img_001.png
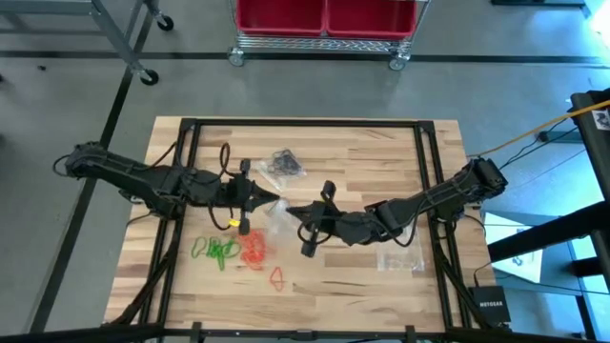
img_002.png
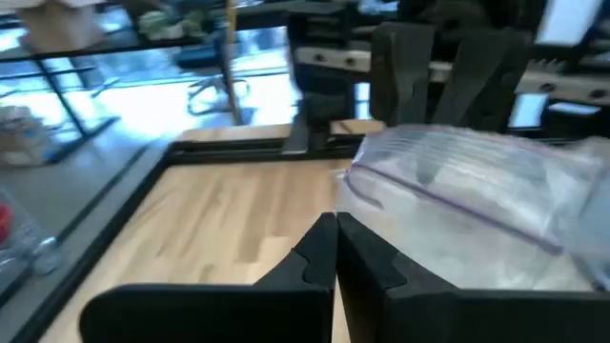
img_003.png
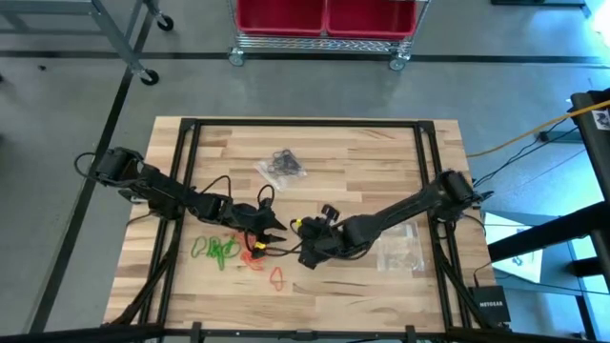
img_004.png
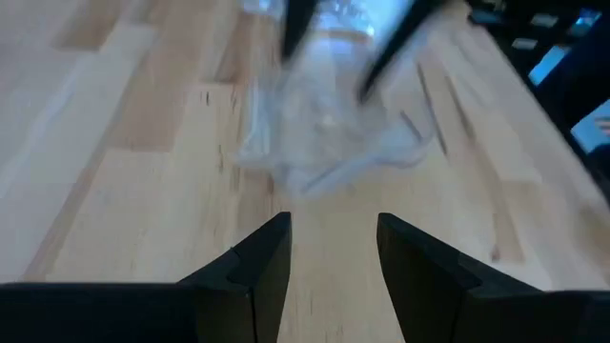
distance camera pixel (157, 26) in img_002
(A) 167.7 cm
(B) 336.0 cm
A
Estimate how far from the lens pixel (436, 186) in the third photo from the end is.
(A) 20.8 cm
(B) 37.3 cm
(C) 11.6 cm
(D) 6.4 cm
C
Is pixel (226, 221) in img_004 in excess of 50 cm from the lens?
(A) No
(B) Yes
A
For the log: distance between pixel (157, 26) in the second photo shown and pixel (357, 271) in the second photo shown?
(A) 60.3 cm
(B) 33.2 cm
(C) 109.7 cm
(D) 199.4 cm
D
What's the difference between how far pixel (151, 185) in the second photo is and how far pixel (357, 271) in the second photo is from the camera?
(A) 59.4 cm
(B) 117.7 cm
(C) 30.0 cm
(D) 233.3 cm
A
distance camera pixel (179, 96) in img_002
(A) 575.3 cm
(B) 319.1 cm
B
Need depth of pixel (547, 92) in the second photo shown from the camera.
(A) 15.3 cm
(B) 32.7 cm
A
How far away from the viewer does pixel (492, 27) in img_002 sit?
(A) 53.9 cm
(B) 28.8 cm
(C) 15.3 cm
C
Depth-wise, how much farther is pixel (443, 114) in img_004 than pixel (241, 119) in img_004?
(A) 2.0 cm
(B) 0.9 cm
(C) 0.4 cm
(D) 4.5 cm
D
